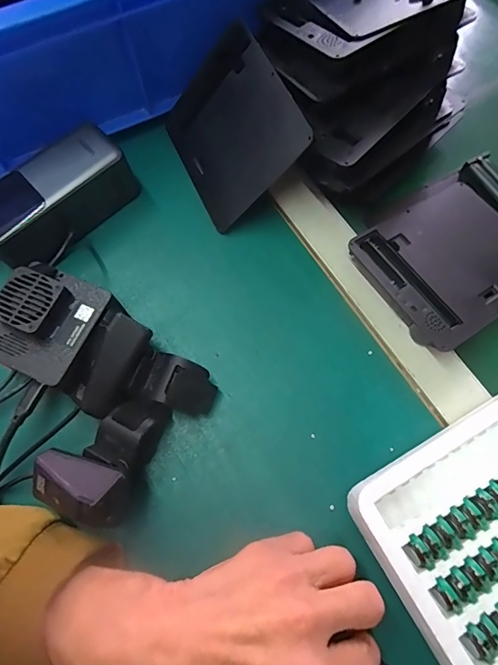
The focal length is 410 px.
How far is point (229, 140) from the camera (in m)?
0.333
